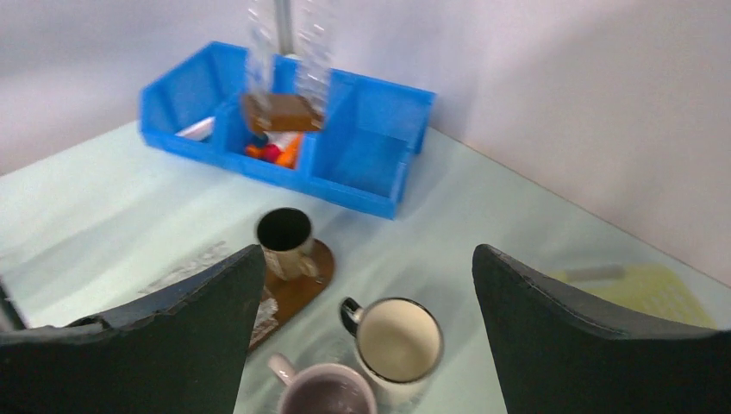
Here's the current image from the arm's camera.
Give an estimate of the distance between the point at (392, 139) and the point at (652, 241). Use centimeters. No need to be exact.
49 centimeters.
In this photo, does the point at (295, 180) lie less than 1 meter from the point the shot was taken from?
Yes.
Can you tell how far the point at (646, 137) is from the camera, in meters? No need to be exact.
0.55 meters.
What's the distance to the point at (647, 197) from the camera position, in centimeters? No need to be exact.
59 centimeters.
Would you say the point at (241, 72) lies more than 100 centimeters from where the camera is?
No.
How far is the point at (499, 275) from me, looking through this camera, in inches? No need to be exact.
5 inches.
